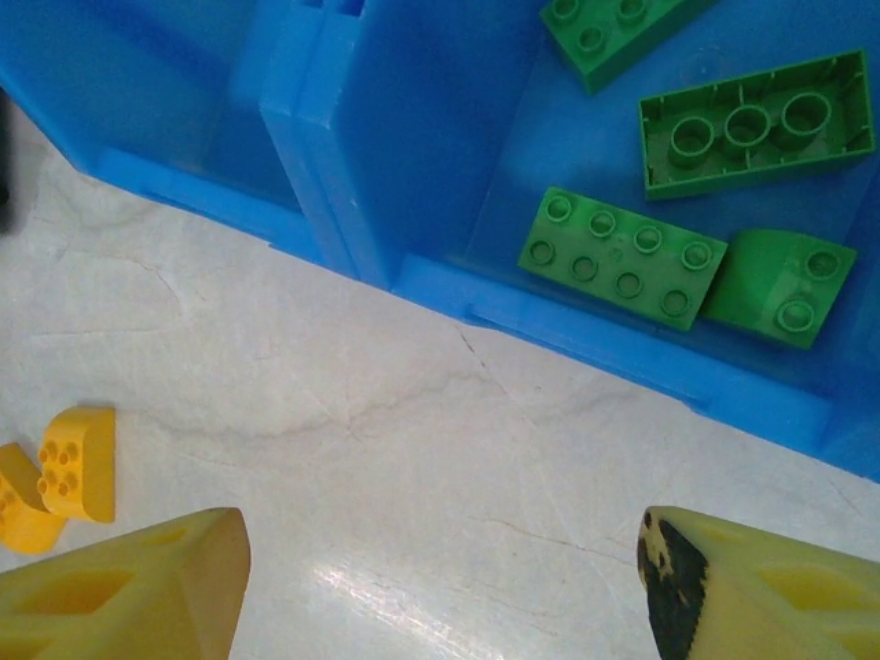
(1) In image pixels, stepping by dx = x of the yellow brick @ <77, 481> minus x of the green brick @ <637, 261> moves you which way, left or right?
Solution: left
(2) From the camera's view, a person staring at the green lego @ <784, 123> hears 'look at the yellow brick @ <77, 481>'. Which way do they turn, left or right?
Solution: left
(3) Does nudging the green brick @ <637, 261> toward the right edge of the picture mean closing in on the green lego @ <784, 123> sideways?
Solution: yes
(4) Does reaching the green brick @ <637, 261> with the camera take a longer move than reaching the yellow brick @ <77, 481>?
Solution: no
